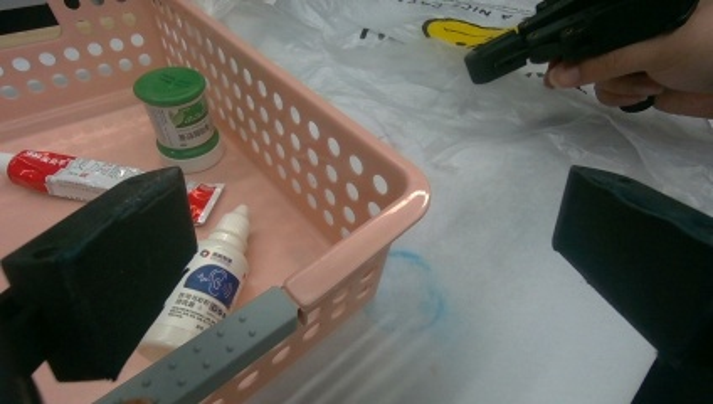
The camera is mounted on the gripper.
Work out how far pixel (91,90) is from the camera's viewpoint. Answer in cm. Around 28.0 cm.
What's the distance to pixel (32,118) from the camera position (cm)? Around 26.5 cm.
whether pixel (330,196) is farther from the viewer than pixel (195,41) No.
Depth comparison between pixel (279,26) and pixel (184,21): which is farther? Pixel (279,26).
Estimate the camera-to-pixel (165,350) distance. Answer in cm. Around 14.1 cm.
